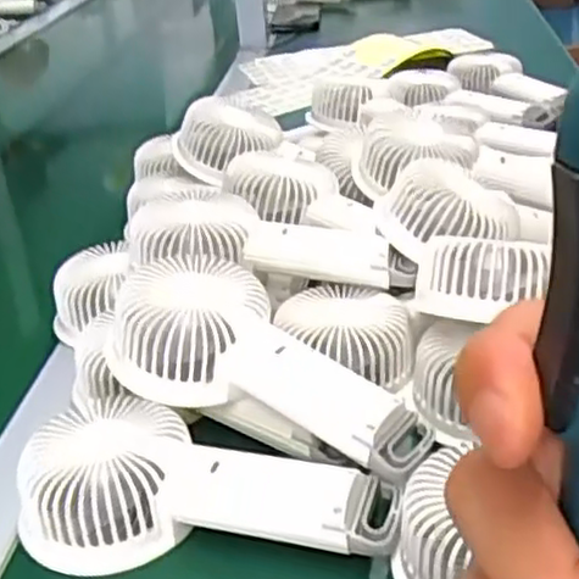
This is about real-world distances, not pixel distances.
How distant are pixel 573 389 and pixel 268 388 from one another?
273mm

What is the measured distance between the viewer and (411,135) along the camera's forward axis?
1.867 ft

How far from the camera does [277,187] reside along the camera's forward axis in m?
0.555

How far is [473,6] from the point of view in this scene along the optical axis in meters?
1.387

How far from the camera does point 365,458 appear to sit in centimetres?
39.0

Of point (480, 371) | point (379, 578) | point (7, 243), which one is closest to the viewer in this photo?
point (480, 371)

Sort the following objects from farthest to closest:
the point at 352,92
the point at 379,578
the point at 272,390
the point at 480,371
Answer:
the point at 352,92, the point at 272,390, the point at 379,578, the point at 480,371

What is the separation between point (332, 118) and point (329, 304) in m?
0.285

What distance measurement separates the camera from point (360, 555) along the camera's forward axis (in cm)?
36.4

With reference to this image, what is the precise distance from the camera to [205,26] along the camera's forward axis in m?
2.356

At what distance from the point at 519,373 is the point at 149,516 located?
27.0 centimetres

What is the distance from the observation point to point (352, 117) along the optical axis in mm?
715

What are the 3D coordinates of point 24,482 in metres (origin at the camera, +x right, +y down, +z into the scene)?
(-0.123, 0.089, 0.399)

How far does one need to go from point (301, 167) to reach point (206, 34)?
1921 mm

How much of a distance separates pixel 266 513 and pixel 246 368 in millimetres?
73

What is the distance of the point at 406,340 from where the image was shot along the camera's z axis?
0.463m

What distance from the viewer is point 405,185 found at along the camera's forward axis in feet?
1.659

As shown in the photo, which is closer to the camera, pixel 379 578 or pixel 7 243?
pixel 379 578

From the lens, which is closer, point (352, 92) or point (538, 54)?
point (352, 92)

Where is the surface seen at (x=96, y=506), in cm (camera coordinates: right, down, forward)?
(-8.6, 9.7, 38.5)

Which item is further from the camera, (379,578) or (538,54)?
(538,54)

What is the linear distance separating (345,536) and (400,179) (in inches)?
9.06

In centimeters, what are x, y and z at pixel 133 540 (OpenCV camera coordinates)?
(-7.0, 11.3, 38.6)
